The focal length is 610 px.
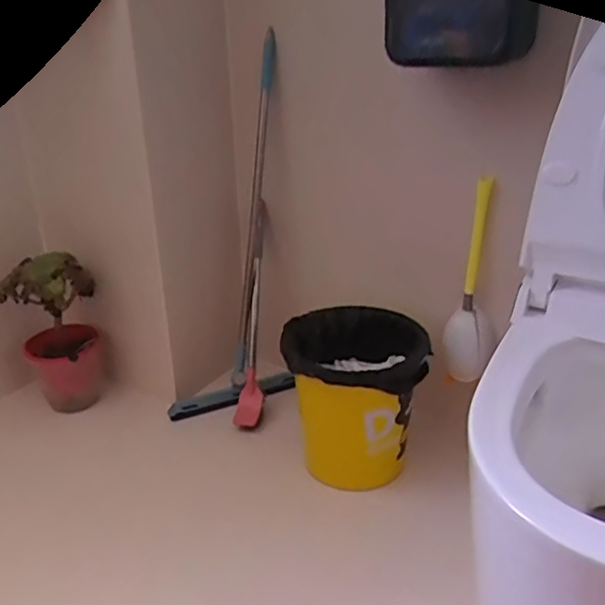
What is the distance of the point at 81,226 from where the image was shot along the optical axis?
4.938ft

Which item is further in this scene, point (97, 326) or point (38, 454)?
point (97, 326)

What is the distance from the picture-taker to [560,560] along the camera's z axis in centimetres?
53.3

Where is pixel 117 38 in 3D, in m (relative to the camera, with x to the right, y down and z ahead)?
(-0.373, -0.532, 1.226)

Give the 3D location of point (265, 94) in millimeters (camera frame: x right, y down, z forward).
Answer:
(-90, -509, 1487)

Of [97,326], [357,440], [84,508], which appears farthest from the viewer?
[97,326]

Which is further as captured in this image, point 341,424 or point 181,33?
point 181,33

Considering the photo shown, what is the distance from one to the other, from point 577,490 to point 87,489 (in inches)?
41.41

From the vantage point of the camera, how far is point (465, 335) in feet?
4.23

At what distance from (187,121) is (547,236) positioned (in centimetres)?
103.5

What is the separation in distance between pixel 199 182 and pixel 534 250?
3.460 ft

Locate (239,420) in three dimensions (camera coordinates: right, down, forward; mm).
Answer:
(-144, 273, 1404)

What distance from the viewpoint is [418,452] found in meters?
1.41

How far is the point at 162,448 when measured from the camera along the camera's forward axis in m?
1.44

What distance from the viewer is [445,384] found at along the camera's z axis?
1337mm

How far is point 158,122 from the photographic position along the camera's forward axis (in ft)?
5.70

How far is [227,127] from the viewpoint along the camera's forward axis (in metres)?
1.61

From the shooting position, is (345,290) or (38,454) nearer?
(38,454)

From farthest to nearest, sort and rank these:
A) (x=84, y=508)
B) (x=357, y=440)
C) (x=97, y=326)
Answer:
1. (x=97, y=326)
2. (x=84, y=508)
3. (x=357, y=440)

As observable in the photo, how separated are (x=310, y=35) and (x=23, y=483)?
1.20 meters

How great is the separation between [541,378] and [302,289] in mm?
905

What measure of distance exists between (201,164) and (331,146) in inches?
17.48

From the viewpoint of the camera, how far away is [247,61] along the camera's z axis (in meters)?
1.50
